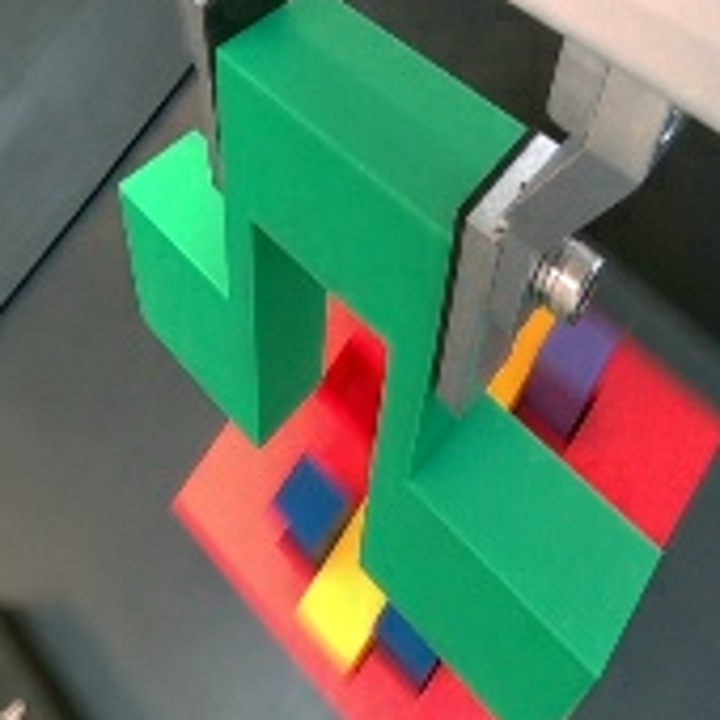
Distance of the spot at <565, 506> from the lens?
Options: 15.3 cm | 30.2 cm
15.3 cm
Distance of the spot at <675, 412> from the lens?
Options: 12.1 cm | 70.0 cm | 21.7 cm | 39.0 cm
39.0 cm
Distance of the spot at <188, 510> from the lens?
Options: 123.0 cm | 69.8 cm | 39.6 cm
39.6 cm
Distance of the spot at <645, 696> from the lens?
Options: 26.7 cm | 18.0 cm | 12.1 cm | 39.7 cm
39.7 cm
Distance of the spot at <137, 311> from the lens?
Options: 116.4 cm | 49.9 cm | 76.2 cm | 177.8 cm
49.9 cm
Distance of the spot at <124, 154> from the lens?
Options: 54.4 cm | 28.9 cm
54.4 cm
